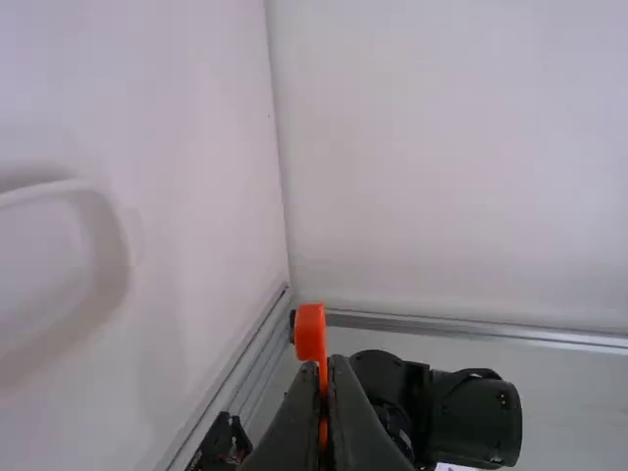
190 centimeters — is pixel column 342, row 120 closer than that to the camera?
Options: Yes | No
Yes

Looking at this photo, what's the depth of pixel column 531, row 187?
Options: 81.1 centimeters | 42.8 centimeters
81.1 centimeters

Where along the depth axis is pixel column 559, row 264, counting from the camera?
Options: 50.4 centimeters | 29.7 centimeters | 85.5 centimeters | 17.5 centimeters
85.5 centimeters

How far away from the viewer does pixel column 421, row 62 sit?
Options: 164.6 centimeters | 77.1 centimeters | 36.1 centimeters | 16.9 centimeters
77.1 centimeters

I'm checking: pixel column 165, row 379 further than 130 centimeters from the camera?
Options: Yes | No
No

